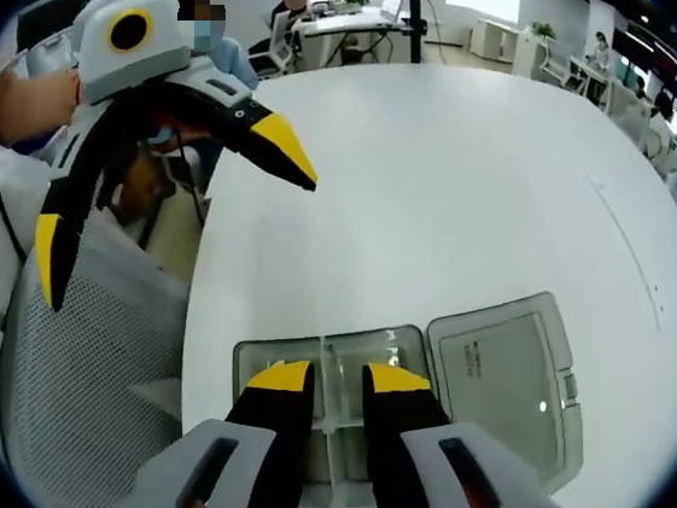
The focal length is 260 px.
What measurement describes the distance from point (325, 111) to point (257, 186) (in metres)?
0.190

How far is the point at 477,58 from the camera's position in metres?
2.757

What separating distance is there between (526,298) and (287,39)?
2736 mm

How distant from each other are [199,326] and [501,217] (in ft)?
1.029

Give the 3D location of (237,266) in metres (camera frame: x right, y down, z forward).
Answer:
(-0.097, 0.012, 0.230)

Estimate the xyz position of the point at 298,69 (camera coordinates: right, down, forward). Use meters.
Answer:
(-0.442, -2.041, 2.262)

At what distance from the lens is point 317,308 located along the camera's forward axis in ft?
0.655

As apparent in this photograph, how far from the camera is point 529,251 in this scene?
20.1 centimetres

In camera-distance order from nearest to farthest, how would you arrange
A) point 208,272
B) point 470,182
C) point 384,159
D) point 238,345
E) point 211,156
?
point 238,345 → point 208,272 → point 470,182 → point 384,159 → point 211,156

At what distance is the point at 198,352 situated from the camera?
186 millimetres

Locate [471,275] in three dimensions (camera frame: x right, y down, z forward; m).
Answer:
(0.114, 0.019, 0.198)

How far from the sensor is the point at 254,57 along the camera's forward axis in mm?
1519

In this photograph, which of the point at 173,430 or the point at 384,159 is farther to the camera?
the point at 384,159

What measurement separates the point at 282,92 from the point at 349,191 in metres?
0.357

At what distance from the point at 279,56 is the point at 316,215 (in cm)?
217.3

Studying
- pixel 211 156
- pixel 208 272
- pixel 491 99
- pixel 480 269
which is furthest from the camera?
pixel 211 156

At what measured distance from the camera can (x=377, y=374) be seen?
3.70 inches

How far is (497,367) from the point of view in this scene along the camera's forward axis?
13.3 cm

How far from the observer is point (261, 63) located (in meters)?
1.598

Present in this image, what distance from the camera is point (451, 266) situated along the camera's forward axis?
0.673 ft

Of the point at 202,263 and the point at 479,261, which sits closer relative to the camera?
the point at 479,261

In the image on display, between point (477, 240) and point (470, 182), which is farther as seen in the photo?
point (470, 182)

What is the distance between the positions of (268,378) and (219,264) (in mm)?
173
